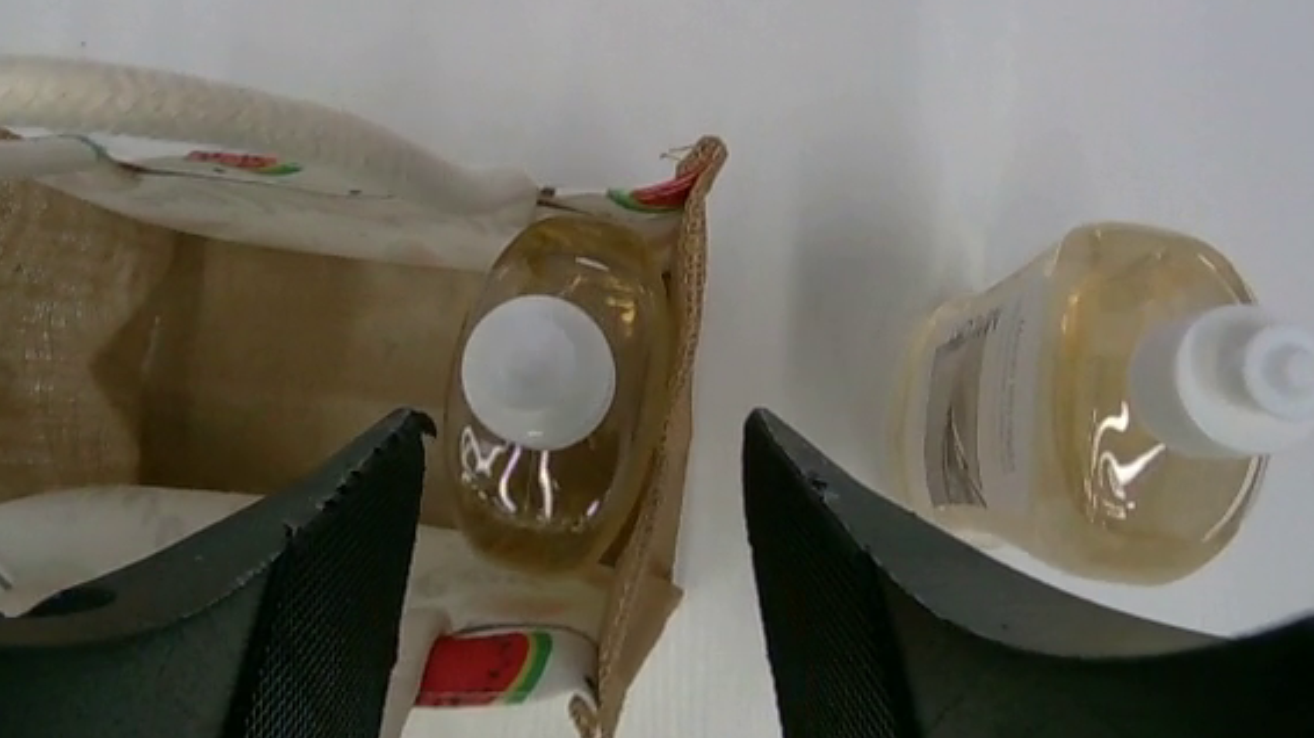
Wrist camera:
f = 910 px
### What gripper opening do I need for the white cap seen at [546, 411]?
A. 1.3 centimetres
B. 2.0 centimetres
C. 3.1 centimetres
C

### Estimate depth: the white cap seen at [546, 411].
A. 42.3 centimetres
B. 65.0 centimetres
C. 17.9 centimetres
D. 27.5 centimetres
C

